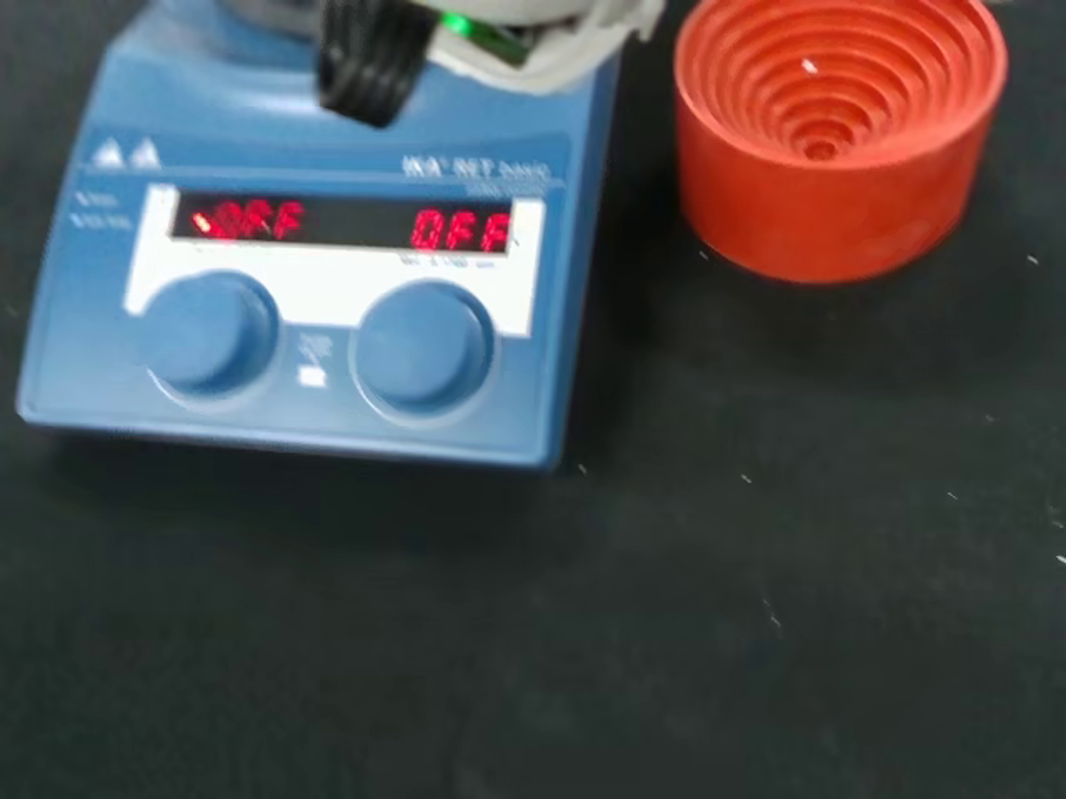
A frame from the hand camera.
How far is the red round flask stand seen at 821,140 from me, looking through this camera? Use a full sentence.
In this image, the depth of the red round flask stand seen at 821,140 is roughly 32.9 centimeters.
